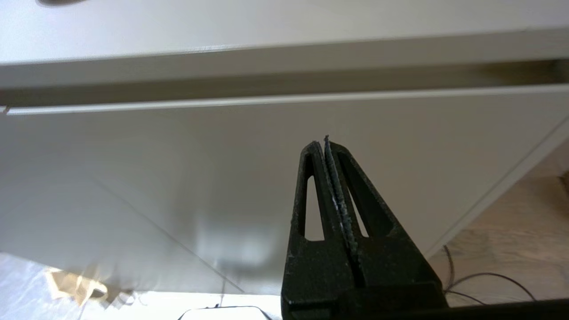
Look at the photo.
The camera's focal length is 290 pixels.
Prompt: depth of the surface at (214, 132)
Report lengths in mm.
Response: Roughly 301 mm.

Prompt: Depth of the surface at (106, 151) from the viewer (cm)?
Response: It's 34 cm away.

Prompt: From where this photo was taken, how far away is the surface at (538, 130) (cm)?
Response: 27 cm or so.

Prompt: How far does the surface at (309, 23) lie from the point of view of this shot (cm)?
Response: Depth: 22 cm.

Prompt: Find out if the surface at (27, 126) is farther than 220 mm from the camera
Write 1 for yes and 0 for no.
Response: 1

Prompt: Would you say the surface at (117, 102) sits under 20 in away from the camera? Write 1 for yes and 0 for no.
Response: 1

